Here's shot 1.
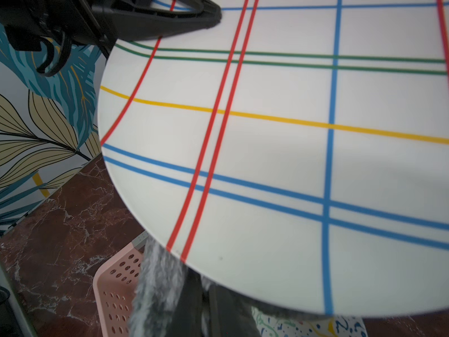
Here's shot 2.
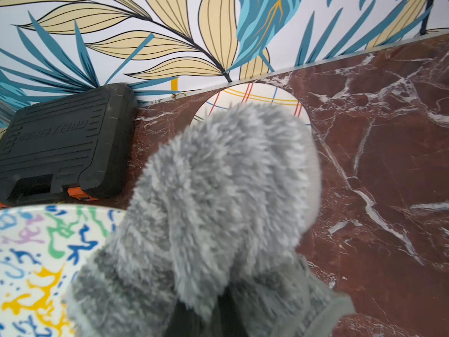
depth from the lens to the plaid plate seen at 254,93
approx. 18 inches
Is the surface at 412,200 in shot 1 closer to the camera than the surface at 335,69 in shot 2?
yes
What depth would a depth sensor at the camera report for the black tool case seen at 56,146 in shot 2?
approx. 16 inches
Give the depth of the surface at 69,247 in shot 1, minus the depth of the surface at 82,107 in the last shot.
-3 inches
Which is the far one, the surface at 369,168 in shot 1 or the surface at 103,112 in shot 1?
the surface at 103,112 in shot 1
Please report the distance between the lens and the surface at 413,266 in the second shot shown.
approx. 12 inches
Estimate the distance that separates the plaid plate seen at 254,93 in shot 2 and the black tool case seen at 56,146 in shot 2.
approx. 19 inches
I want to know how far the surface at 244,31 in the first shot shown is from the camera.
approx. 5 inches
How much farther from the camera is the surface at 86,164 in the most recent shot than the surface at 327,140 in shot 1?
10 inches
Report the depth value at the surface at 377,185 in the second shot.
approx. 13 inches
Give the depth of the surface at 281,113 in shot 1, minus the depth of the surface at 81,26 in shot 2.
-10 inches
